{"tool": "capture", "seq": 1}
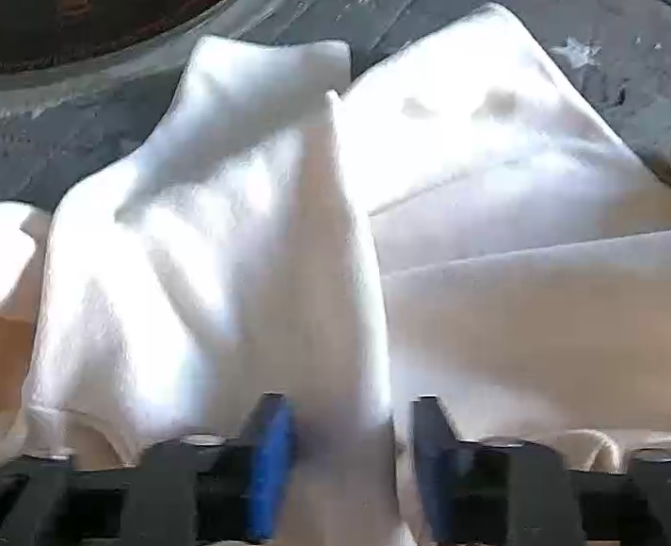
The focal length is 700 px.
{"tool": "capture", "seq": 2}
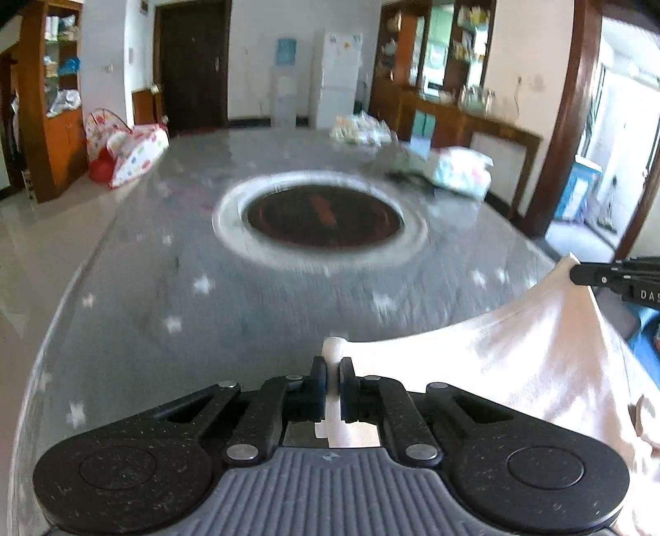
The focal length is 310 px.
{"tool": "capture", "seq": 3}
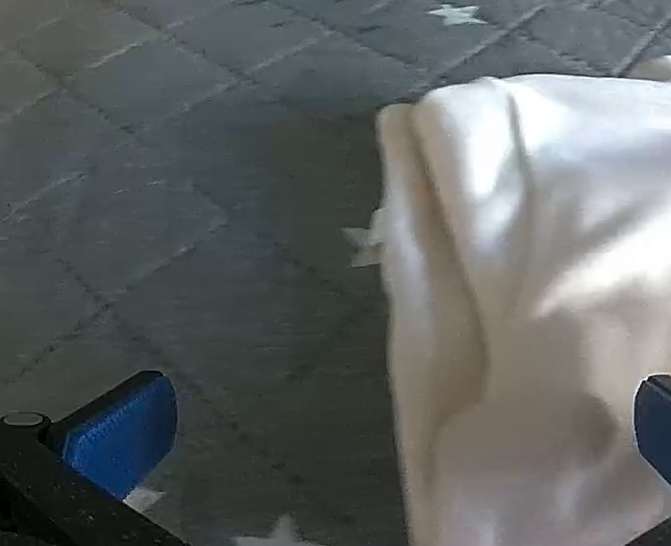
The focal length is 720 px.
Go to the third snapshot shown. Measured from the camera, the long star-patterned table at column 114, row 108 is 26.2 centimetres away.
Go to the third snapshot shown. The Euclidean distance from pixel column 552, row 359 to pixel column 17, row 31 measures 28.2 centimetres.
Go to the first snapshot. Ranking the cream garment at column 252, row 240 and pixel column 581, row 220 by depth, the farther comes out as pixel column 581, row 220.
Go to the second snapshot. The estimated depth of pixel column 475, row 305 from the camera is 31.0 centimetres.
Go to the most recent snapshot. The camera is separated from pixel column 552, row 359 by 16.1 centimetres.
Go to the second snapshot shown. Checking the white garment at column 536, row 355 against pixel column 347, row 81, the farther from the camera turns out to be pixel column 347, row 81.
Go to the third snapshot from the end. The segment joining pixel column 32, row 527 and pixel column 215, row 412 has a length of 9.5 centimetres.
